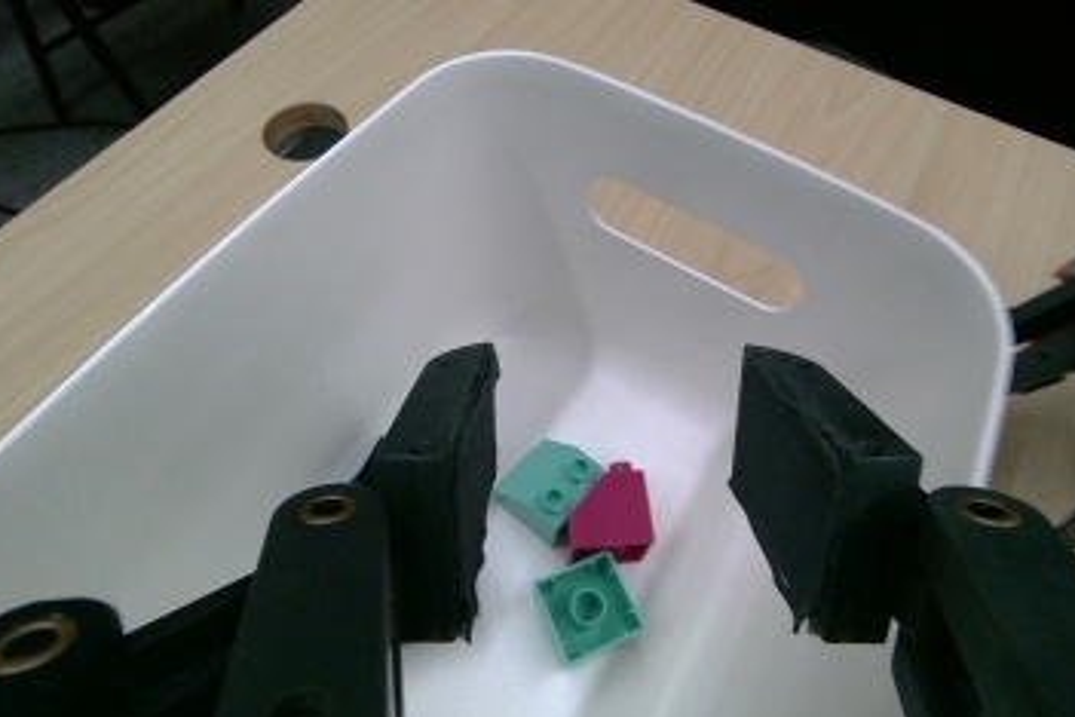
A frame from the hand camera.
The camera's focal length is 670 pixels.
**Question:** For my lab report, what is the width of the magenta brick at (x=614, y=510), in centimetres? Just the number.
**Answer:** 3

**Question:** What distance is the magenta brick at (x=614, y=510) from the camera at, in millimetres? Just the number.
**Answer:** 254

